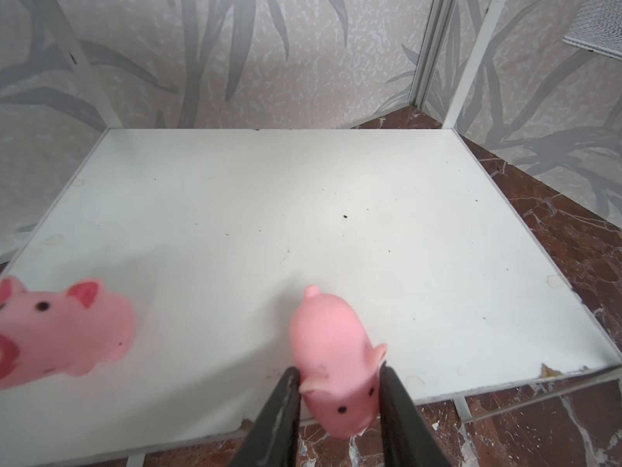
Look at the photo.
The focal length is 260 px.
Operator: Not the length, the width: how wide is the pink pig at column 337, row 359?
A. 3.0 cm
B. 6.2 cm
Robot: A
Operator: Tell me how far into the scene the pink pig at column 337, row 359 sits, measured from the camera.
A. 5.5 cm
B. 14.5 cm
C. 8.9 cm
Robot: C
